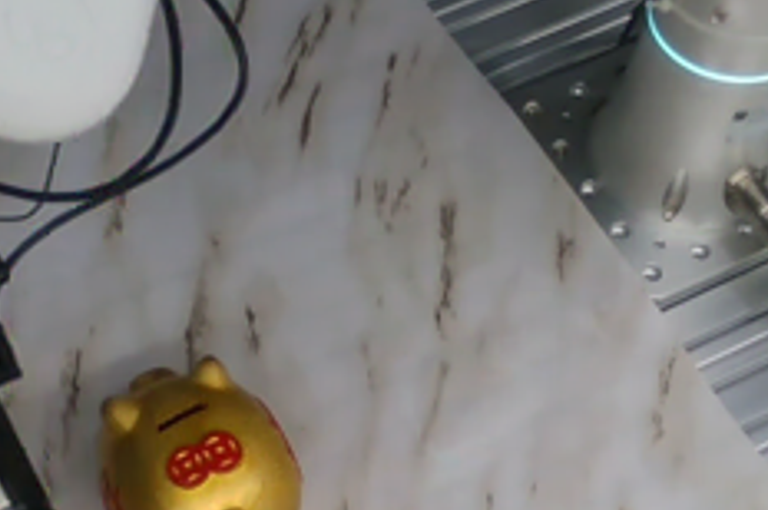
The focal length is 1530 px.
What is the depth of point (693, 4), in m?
1.039
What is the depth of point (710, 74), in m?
1.077
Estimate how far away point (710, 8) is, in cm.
103.0
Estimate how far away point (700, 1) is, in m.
1.032
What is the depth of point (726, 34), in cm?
104.1
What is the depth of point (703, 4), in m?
1.032
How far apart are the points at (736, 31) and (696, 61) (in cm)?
4.3
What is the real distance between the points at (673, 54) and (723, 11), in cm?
6.4
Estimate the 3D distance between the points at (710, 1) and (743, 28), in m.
0.029
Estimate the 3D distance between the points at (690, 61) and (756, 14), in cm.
6.8
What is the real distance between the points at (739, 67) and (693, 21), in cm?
4.9
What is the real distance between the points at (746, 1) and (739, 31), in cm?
2.7
